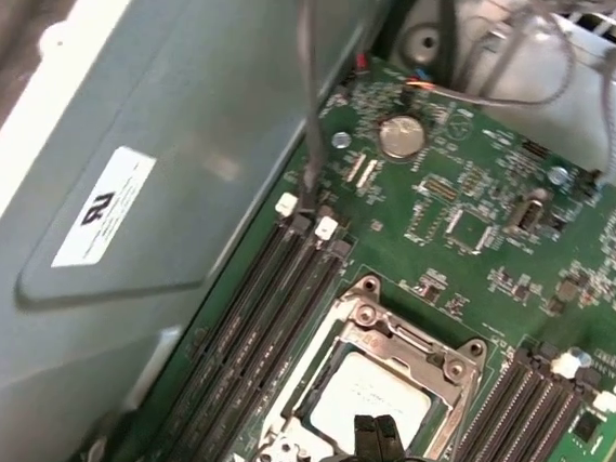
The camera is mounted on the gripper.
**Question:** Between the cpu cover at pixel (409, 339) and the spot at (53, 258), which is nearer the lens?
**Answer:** The spot at (53, 258).

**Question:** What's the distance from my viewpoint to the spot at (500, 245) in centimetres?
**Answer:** 19.3 centimetres.

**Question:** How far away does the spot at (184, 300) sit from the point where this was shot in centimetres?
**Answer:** 18.7 centimetres.

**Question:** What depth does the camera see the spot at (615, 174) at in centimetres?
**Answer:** 20.2 centimetres.

